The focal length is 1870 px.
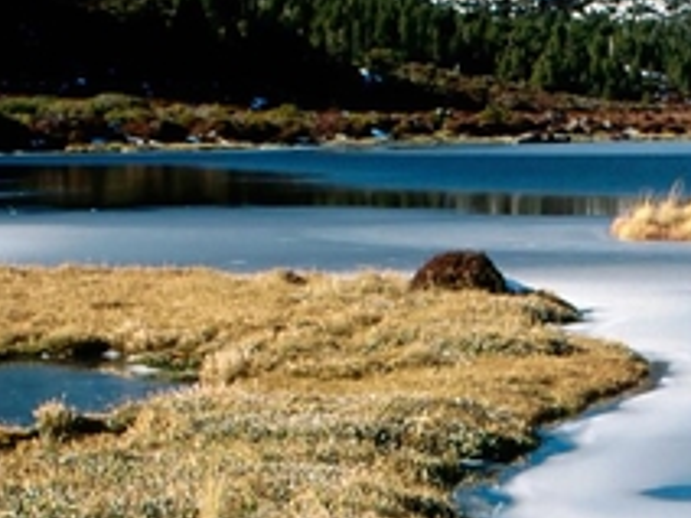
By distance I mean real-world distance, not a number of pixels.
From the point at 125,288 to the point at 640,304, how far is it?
35.3 ft

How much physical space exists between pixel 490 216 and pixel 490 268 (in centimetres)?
2628

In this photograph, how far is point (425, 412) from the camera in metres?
23.9

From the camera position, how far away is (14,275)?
43060 millimetres

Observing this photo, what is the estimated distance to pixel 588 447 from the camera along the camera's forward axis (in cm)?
2232

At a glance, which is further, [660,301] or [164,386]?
[660,301]

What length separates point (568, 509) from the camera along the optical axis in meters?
19.0

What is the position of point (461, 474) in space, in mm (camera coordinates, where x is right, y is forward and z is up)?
(1280, 21018, -2399)

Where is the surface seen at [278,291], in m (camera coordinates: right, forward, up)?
(-1.28, 38.47, -0.66)

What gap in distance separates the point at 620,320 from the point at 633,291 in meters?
5.28

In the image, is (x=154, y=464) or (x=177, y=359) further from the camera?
(x=177, y=359)

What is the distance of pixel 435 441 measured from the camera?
2211 centimetres

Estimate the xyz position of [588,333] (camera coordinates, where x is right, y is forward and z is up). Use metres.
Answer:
(4.15, 32.21, -1.29)

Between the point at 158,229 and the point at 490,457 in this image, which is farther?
the point at 158,229

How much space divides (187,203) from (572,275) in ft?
101

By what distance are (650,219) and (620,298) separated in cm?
1655

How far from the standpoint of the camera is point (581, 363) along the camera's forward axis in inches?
1108

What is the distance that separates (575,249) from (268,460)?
100 ft

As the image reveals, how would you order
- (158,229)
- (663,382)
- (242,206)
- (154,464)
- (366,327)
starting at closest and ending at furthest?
(154,464)
(663,382)
(366,327)
(158,229)
(242,206)

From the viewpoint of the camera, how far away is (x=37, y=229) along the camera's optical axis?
194 ft

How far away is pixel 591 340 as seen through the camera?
101 feet

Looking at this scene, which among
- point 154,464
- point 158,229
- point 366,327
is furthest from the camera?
point 158,229

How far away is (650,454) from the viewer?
21624 millimetres
